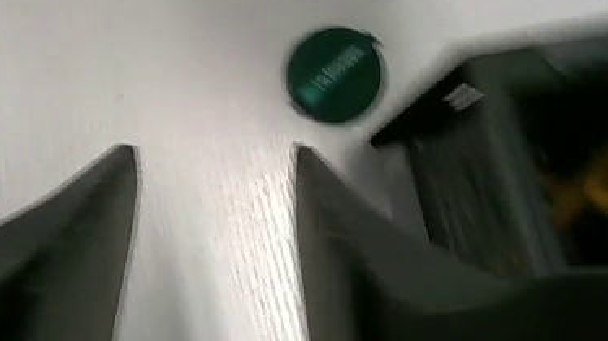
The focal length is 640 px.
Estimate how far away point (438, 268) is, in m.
0.080
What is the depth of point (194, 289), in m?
0.299
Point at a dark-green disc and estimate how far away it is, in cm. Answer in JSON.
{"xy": [335, 69], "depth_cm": 32.3}
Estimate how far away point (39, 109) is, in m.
0.318
